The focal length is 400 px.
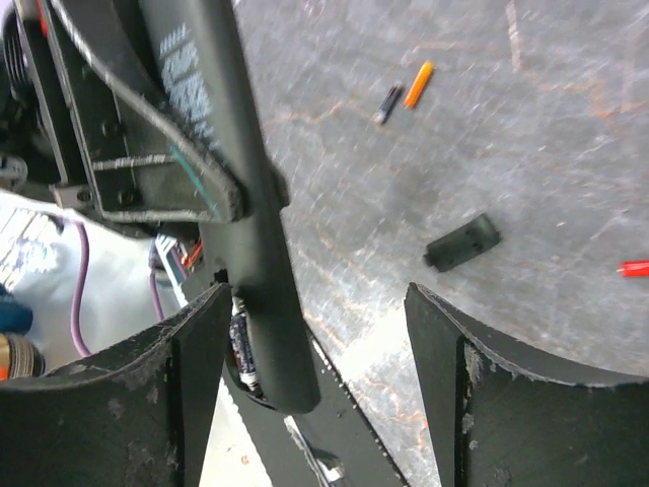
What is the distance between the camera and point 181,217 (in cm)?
15.3

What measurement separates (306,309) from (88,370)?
1.054 feet

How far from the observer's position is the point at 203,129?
14.1 cm

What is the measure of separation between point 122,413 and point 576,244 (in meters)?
0.31

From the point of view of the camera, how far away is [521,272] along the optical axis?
11.74 inches

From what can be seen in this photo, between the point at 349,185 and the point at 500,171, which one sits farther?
the point at 349,185

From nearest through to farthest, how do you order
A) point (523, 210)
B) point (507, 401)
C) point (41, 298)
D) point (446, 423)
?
point (507, 401) → point (446, 423) → point (523, 210) → point (41, 298)

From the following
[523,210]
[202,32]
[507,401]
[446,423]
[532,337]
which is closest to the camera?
[507,401]

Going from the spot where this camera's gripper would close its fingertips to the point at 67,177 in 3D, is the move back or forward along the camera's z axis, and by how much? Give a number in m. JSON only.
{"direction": "forward", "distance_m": 0.028}

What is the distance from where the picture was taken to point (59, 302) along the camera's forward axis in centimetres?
63.6

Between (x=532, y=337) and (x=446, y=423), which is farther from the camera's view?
(x=532, y=337)

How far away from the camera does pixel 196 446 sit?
0.11 meters

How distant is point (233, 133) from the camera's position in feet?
0.45

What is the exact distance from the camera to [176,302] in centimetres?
48.9

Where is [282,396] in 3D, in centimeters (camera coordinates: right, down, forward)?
(-1.6, 6.1, 15.8)

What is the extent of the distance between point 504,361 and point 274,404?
4.29 inches

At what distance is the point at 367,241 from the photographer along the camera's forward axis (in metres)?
0.37

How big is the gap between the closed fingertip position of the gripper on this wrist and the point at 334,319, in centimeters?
23.0

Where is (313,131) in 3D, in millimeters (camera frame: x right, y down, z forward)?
(-10, -123, 434)

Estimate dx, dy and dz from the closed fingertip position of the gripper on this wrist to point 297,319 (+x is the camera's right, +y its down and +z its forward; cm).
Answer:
(-0.8, 1.1, 0.6)

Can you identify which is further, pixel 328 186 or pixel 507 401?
pixel 328 186

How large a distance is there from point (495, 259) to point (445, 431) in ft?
0.77

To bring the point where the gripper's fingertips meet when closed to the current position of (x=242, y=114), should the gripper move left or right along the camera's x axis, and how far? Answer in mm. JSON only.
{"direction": "left", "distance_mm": 25}

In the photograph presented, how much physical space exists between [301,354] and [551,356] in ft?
0.32

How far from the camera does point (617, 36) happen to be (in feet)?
0.98

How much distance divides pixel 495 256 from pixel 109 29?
286 mm

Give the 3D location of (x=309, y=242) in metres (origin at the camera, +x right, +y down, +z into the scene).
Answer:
(-0.013, -0.001, 0.405)
